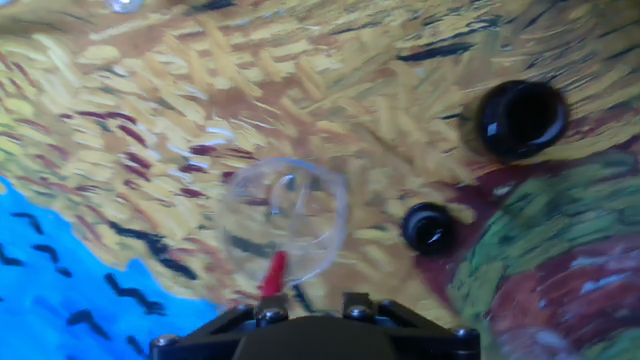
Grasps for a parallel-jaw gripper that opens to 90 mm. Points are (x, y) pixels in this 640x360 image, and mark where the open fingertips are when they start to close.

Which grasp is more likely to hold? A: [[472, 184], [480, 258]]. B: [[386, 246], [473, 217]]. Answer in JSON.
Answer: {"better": "B", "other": "misses"}

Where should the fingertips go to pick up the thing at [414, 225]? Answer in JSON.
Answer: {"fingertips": [[395, 252], [461, 205]]}

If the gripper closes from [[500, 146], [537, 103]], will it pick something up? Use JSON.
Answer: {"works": false, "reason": "too_narrow"}

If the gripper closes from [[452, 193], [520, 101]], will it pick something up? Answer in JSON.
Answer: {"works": false, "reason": "finger_hits_object"}

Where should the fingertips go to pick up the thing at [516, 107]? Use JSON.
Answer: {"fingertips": [[496, 68], [528, 174]]}

